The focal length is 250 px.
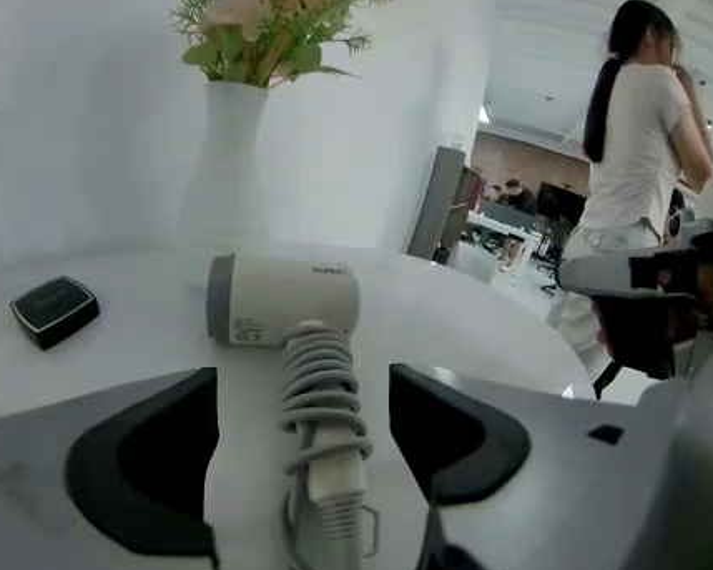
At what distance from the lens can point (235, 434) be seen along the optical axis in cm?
13.3

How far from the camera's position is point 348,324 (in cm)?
20.0

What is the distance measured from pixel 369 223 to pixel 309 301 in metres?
0.671

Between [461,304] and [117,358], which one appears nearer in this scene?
[117,358]

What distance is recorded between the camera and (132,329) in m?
0.158

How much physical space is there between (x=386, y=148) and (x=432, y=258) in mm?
707

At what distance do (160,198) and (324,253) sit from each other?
26.6cm

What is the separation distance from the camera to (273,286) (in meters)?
0.170

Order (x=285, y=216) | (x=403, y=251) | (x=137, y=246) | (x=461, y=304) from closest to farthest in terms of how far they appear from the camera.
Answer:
(x=137, y=246) < (x=461, y=304) < (x=285, y=216) < (x=403, y=251)

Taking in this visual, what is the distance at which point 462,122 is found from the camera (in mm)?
1305

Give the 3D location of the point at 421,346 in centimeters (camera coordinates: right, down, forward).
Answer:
(6.7, 6.3, 26.4)

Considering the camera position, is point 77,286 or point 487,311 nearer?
point 77,286

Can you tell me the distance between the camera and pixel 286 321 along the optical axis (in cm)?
17.6

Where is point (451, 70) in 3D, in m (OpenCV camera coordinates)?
(0.471, -0.912, 0.875)

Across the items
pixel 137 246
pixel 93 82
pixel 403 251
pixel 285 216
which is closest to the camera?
pixel 93 82

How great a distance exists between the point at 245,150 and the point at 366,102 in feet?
1.573

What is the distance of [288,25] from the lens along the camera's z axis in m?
0.116

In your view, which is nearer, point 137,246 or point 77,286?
point 77,286

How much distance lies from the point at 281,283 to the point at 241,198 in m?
0.094

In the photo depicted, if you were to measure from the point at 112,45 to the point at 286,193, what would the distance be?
0.367 m

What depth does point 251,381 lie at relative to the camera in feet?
0.555

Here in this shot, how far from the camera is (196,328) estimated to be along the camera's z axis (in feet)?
0.623

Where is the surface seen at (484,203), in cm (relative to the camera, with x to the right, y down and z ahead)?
(174.5, -102.9, 319.6)
